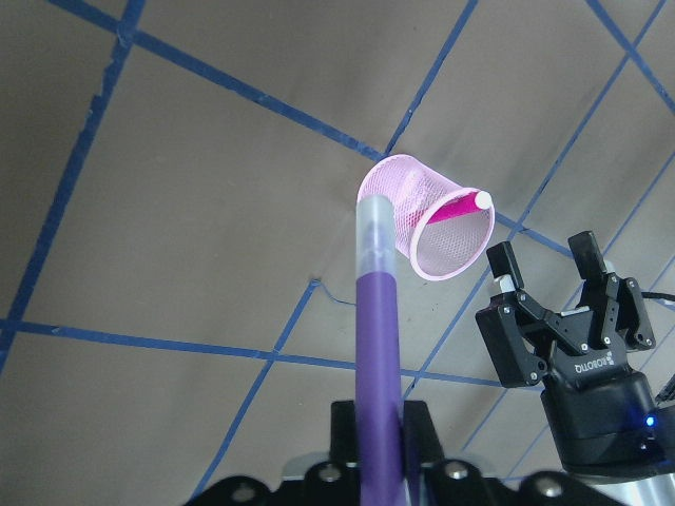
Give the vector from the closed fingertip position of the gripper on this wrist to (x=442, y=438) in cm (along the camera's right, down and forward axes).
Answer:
(15.6, 24.5, 64.7)

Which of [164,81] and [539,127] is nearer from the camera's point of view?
[164,81]

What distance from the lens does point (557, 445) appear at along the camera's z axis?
0.335 meters

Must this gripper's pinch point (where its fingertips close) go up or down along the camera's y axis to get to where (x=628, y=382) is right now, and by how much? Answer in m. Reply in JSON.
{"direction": "down", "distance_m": 0.023}

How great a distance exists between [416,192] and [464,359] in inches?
15.21

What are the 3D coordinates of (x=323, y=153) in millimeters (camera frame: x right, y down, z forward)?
(-15, -91, 436)

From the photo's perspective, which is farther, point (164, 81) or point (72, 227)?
point (72, 227)

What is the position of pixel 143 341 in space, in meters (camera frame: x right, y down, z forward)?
(-0.181, 0.079, 0.451)

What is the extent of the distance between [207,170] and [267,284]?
0.523 feet

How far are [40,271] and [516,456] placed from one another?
906 mm

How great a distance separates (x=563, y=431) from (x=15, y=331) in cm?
41.2

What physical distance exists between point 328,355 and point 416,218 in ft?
0.771

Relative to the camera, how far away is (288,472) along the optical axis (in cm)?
11.5

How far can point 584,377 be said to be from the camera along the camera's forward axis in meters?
0.318

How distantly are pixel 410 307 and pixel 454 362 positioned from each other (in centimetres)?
17.2

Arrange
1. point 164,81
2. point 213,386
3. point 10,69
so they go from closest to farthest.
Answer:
point 10,69
point 164,81
point 213,386

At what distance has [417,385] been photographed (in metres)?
0.689

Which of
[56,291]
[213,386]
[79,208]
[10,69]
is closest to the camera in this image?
[10,69]

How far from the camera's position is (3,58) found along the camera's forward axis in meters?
0.278

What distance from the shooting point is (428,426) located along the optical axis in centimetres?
13.4

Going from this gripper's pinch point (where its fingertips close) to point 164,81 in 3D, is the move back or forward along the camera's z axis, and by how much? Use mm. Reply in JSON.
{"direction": "forward", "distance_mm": 169}

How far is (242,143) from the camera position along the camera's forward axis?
390 millimetres

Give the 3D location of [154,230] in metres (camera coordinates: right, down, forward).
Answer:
(-0.155, -0.021, 0.407)

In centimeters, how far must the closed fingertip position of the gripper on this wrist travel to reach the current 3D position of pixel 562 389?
21.2

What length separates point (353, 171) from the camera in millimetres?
471

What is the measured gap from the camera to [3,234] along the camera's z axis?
1.143ft

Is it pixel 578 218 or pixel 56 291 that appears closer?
pixel 56 291
